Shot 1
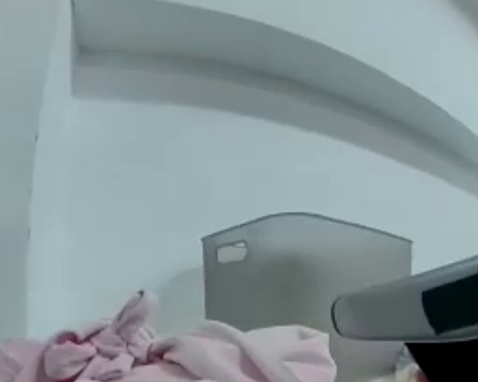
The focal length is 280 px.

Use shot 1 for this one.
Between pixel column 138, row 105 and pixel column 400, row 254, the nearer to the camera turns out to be pixel column 400, row 254.
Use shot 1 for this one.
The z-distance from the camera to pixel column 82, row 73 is 0.595 metres.
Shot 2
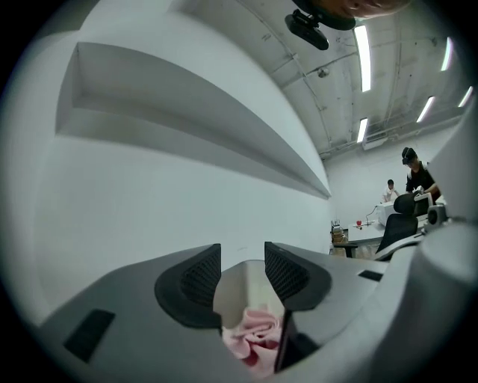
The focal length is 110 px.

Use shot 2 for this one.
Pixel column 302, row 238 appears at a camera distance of 0.794 metres.
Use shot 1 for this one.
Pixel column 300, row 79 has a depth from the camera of 0.830 metres.
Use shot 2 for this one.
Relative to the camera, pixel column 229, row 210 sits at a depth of 0.367 metres.
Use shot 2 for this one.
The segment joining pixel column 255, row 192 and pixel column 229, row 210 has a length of 0.171 metres.
